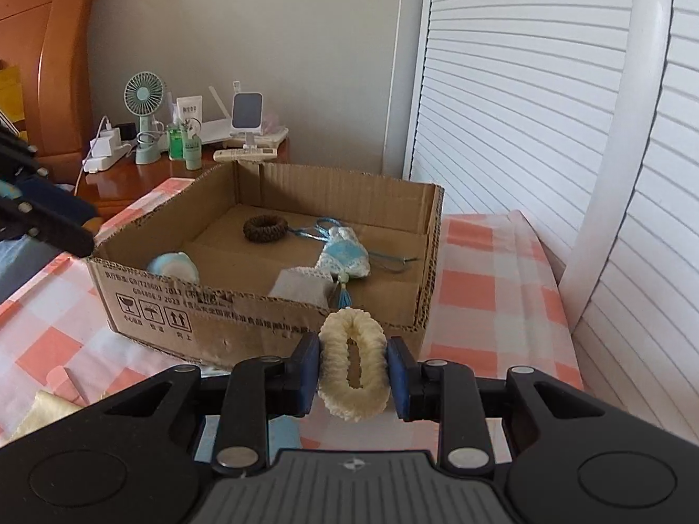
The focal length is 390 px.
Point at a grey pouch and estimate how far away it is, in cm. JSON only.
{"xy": [304, 286], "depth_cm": 31.1}
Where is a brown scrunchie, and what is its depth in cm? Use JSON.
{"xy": [264, 228], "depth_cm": 40.1}
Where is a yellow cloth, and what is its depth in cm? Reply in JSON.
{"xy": [46, 412], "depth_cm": 20.7}
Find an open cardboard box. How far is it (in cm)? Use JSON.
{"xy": [262, 312], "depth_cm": 22.9}
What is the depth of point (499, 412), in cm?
8.7
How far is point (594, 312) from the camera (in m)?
0.347
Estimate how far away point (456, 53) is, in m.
0.729
